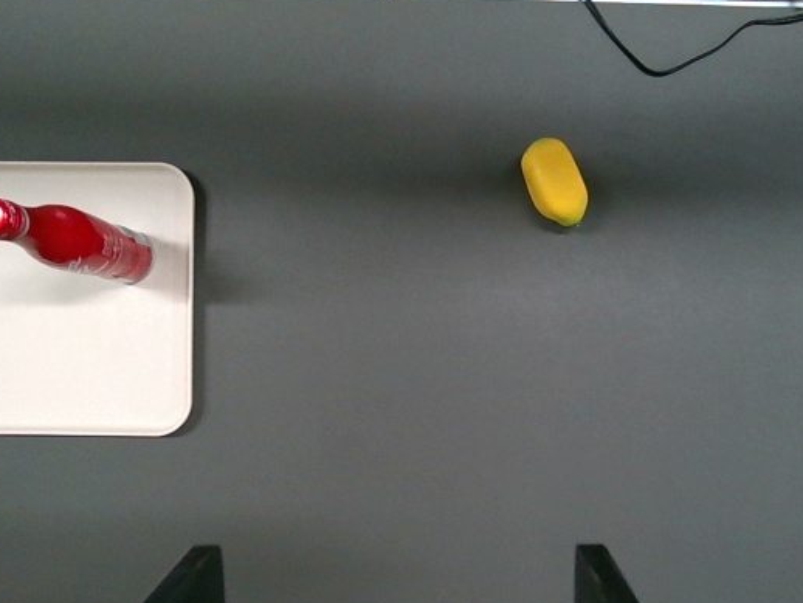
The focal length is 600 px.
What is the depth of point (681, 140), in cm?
60.1
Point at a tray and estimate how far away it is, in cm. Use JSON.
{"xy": [39, 349], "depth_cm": 58.8}
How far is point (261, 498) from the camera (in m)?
0.59
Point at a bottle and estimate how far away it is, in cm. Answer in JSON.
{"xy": [67, 237], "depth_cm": 46.1}
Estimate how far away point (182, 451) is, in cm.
58.8
